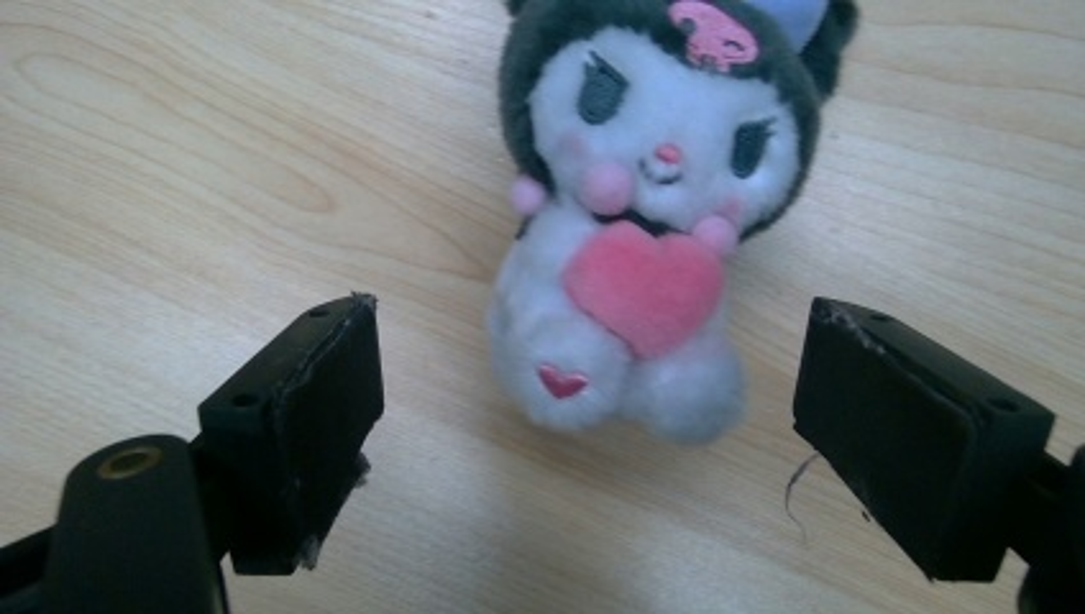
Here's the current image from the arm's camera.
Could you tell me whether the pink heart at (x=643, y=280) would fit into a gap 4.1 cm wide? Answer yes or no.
Yes
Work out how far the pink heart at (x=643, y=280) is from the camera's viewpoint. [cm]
Looks like 10 cm.
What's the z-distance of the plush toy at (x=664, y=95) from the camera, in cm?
Roughly 10 cm.
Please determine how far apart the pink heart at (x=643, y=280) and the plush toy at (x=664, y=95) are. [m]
approx 0.04 m
